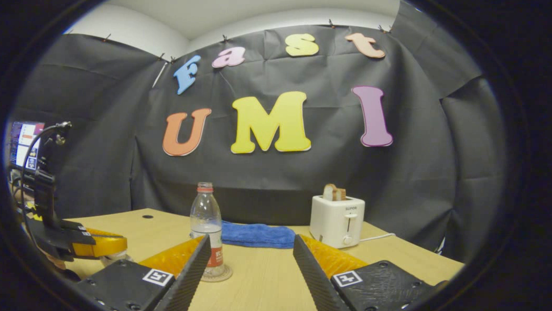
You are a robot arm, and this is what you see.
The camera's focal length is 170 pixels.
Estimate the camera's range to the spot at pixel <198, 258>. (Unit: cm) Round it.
approximately 9 centimetres
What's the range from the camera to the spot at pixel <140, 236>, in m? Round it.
approximately 0.37 metres
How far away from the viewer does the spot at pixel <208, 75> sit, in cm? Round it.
approximately 101 centimetres
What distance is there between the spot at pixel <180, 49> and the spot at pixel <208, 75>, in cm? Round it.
approximately 137 centimetres
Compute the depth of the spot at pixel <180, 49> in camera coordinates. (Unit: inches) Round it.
approximately 62 inches
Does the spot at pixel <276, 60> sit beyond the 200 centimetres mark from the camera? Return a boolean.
false
